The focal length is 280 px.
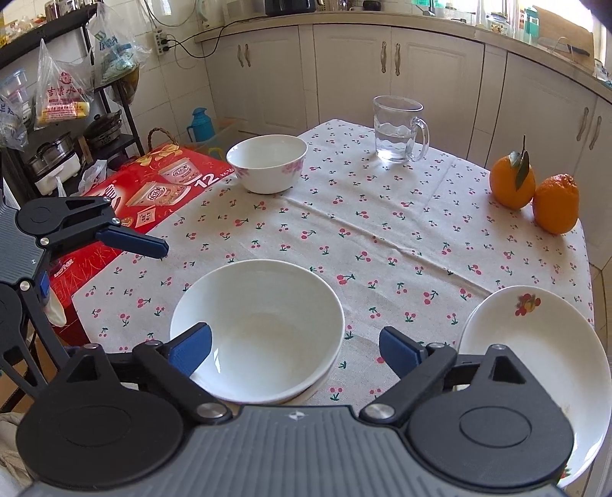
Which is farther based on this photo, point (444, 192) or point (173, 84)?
point (173, 84)

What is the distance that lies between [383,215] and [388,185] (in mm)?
71

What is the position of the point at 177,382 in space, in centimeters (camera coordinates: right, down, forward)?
(-3.2, 3.3, 6.8)

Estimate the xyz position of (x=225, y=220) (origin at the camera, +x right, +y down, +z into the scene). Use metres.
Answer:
(-0.091, -0.053, 0.350)

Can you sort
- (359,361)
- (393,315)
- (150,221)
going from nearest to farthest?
(359,361) → (393,315) → (150,221)

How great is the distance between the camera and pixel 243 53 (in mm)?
1245

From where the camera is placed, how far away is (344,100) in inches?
44.87

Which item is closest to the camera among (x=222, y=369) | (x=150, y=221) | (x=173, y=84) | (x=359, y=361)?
(x=222, y=369)

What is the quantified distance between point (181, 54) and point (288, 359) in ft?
6.036

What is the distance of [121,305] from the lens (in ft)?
0.882

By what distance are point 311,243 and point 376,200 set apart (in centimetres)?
11.5

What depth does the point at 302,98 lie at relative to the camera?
1266 mm

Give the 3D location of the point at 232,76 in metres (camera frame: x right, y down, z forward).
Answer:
(-0.385, -1.115, 1.412)

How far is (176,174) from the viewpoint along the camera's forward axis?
0.506 meters

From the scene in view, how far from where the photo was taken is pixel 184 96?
4.814 feet

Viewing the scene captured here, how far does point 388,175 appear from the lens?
1.304 feet

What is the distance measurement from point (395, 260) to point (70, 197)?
311 mm

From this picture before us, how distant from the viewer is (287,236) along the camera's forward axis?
321mm

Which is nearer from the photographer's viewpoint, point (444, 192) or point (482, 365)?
point (482, 365)

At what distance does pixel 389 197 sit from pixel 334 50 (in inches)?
41.24

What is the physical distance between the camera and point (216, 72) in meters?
1.449

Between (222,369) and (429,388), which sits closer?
(429,388)

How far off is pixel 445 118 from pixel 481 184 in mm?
747
